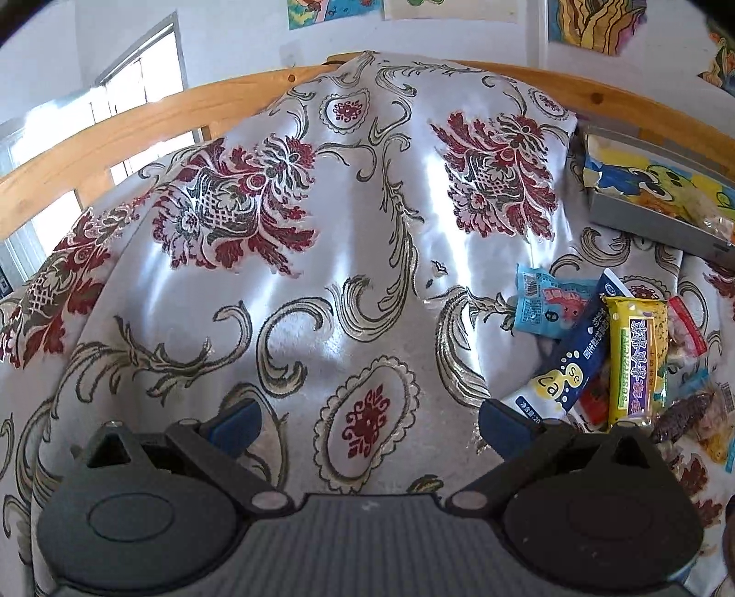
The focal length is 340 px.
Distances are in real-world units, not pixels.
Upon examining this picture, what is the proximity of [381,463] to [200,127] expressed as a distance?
0.428 m

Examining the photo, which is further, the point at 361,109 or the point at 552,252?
the point at 361,109

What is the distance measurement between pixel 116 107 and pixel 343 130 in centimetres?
150.7

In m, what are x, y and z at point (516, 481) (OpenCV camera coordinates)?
(0.032, 0.035, 0.063)

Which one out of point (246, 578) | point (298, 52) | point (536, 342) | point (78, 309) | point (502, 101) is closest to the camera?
point (246, 578)

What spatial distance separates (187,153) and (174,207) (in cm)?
14.2

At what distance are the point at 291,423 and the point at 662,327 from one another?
0.266 metres

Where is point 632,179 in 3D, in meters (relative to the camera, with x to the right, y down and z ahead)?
(0.363, -0.194, 0.339)

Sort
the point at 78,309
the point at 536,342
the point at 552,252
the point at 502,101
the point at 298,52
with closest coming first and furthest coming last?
the point at 78,309, the point at 536,342, the point at 552,252, the point at 502,101, the point at 298,52

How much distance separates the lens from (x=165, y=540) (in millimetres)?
41

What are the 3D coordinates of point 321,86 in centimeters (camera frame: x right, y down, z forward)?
(-6.1, -28.8, 34.7)

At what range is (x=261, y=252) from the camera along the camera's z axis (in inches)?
9.04

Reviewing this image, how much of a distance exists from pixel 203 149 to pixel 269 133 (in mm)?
73

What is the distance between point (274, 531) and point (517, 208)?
1.049 ft

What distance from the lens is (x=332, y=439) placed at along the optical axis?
18.7cm

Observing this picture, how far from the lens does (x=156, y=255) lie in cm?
17.2

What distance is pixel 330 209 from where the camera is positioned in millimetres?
287

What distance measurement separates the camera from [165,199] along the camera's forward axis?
0.620 ft

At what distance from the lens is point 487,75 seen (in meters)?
0.340

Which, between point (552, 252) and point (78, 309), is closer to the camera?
point (78, 309)

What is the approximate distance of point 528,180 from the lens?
0.987 feet

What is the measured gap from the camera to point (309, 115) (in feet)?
1.061
